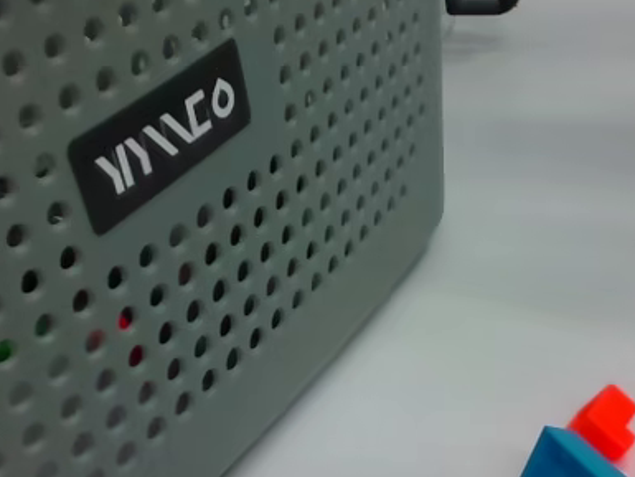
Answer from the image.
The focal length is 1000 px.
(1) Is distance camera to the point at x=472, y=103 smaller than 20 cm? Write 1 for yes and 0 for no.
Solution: 0
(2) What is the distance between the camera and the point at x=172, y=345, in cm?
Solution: approximately 23.5 cm
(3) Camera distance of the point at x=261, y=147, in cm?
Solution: approximately 25.3 cm
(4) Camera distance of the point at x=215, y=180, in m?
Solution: approximately 0.239 m
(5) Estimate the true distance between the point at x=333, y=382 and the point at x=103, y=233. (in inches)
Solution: approximately 4.7 in
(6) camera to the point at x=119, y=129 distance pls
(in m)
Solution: approximately 0.209 m
